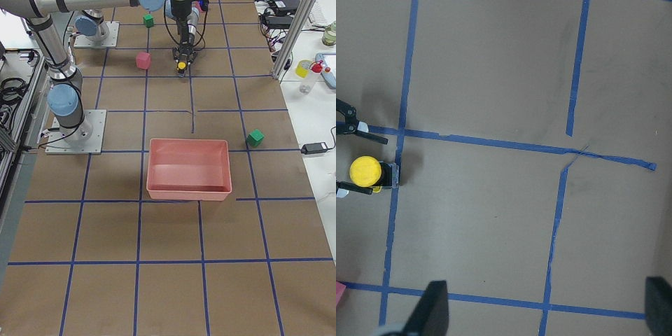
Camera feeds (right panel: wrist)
Input: You're looking through the wrist camera. How would you move to aim straight at the button at column 365, row 171?
Output: Left: 205 millimeters, up: 30 millimeters
Input: what's the forward distance to the button at column 365, row 171 from the fingertips along the approach axis
Output: 243 millimeters
